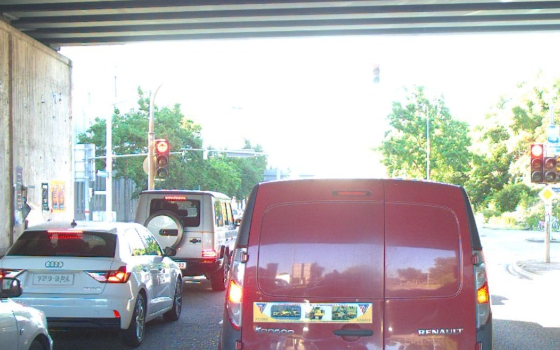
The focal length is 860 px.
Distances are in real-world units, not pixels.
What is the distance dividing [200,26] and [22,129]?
4185 millimetres

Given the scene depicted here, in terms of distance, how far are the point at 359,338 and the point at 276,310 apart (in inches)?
20.2

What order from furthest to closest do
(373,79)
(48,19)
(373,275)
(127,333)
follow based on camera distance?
(373,79), (48,19), (127,333), (373,275)

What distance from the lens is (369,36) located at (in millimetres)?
18991

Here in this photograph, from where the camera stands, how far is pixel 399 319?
4980 millimetres

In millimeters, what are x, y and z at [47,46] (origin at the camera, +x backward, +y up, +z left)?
(-20308, 2762, 5247)

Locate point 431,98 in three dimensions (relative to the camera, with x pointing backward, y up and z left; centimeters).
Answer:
(-7214, 615, -1280)

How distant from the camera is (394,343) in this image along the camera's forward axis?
497cm

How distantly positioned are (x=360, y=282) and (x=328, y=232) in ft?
1.14

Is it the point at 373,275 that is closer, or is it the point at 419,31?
the point at 373,275

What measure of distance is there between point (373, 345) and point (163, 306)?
22.7 feet

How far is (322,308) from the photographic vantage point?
198 inches

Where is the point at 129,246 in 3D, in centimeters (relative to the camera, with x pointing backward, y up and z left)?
(-1048, -83, 179)

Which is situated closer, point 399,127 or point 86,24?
point 86,24

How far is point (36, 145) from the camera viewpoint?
59.8 ft

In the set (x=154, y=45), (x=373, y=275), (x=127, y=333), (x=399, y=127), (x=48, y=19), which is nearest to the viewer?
(x=373, y=275)

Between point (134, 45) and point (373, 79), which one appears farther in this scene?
point (373, 79)

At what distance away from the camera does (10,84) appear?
1707 centimetres

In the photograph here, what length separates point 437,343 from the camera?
16.3 feet

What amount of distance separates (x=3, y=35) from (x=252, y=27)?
4895 mm

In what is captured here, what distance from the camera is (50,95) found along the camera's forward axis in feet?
63.0

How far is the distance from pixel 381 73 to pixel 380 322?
21.8 m

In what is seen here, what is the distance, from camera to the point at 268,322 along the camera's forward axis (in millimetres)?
5091
